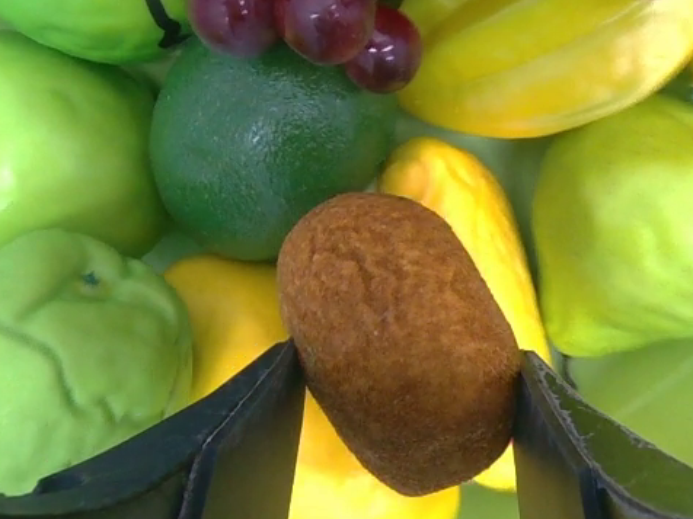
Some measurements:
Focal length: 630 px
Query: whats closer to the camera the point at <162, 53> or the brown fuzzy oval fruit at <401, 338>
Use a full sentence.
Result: Comparing how far the point at <162, 53> and the brown fuzzy oval fruit at <401, 338> are from the camera, the nearer is the brown fuzzy oval fruit at <401, 338>.
